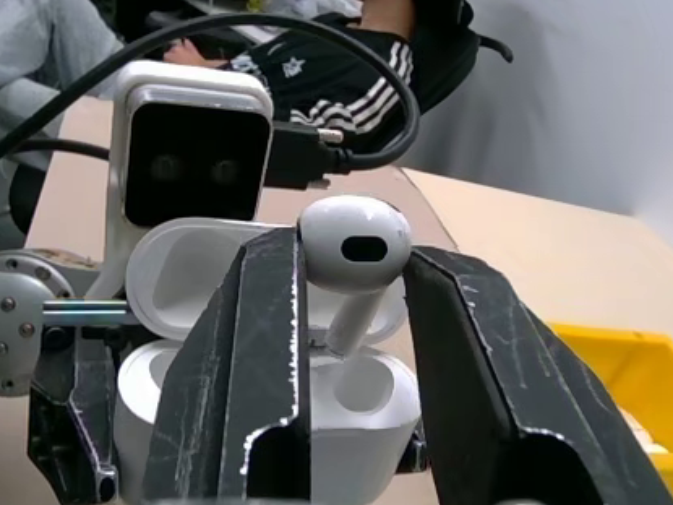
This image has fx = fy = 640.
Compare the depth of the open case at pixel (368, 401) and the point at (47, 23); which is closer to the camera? The open case at pixel (368, 401).
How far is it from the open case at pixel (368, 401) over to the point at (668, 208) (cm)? 87.2 cm.
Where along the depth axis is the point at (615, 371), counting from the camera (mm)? 464 mm.
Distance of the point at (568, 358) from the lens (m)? 0.071 m.
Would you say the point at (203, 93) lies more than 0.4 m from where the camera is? Nope.
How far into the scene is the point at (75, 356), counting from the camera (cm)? 15.3 cm.
